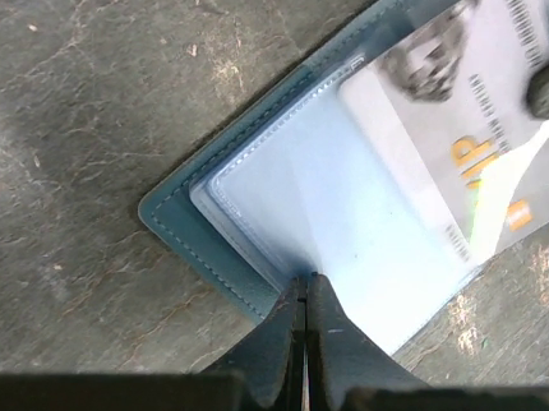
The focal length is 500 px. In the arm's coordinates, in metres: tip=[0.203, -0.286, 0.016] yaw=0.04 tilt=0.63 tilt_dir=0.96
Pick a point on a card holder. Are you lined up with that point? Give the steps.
Card holder: pixel (170, 212)
Where the gripper would land, going straight down: (294, 276)
Gap right in the image ≈ -0.036 m
Gap up in the image ≈ 0.028 m
Image right, in the arm's axes = (cos(yaw), sin(yaw)) = (cos(0.04), sin(0.04)) = (0.999, 0.040)
Image up, in the arm's axes = (-sin(yaw), cos(yaw)) = (-0.040, 0.999)
Move = gap right × image right + gap up × image up = -0.036 × (0.999, 0.040) + 0.028 × (-0.040, 0.999) = (-0.037, 0.027) m
Target = tip + move = (0.203, -0.286) + (-0.037, 0.027) = (0.166, -0.259) m
Distance to move = √((-0.037)² + 0.027²) = 0.046 m
Lined up (within 0.02 m)? 0.046 ≥ 0.02, so no
